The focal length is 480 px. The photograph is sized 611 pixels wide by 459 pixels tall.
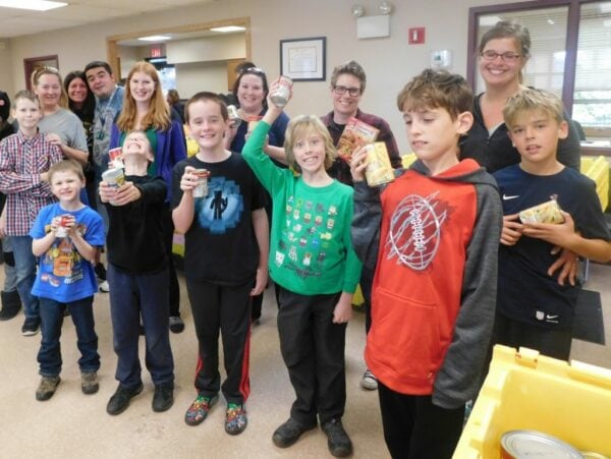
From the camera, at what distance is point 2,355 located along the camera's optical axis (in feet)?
8.05

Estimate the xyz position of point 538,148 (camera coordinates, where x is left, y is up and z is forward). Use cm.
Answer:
(-63, 22, 129)

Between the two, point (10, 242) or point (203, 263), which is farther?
point (10, 242)

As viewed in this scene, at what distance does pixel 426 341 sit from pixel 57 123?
7.72 feet

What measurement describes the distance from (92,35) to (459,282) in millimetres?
7779

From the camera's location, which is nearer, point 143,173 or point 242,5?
point 143,173

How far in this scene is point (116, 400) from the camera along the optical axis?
6.58 feet

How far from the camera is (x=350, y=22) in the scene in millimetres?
4922

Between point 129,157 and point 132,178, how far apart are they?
0.08 m

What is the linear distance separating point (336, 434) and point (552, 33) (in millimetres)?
4009

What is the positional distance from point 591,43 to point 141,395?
4.35 m

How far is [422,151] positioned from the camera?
3.70ft

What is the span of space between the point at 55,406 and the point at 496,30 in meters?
2.26

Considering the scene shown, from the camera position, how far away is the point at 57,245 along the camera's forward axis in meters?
2.02

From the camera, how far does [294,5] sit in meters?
5.24

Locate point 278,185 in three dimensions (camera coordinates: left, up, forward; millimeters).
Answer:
(95, 154, 1672)

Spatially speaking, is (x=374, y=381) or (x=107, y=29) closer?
(x=374, y=381)

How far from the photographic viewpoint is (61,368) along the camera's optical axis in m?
2.25

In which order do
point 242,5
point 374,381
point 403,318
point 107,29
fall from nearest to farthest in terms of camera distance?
point 403,318 → point 374,381 → point 242,5 → point 107,29

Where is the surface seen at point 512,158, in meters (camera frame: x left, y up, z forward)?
(-0.65, 0.22, 1.49)

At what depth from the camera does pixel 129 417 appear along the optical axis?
1962mm

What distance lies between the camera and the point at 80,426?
1902mm

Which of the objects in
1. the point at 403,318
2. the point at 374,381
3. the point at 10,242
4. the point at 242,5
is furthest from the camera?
the point at 242,5
